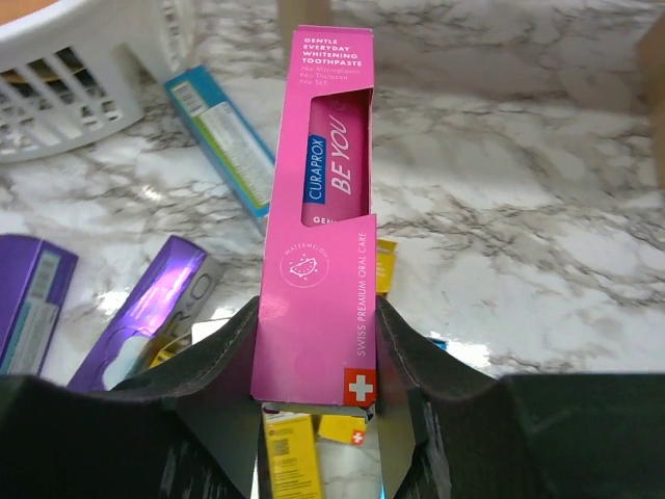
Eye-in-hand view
- what is distance of the point at <593, 313> to the camera
1) 646 mm 2) 382 mm 3) 1092 mm
- 2) 382 mm
- I need to know which of the point at <613, 57> and the point at <174, 195> is farther from the camera.
1) the point at <174, 195> 2) the point at <613, 57>
- 2) the point at <613, 57>
- depth from camera for the point at <211, 427>
1) 136 mm 2) 74 mm
- 2) 74 mm
- Which of the point at <624, 280> and the point at <189, 430> is the camera farther from?
1) the point at <624, 280> 2) the point at <189, 430>
- 1) the point at <624, 280>
- Let me know the depth of the point at <227, 366>.
1) 24 mm 2) 13 mm 3) 46 mm 4) 85 mm
- 4) 85 mm
- How far apart are the point at <211, 427> and the point at <174, 195> in real space, point to point?
1) 381 mm 2) 762 mm
- 1) 381 mm
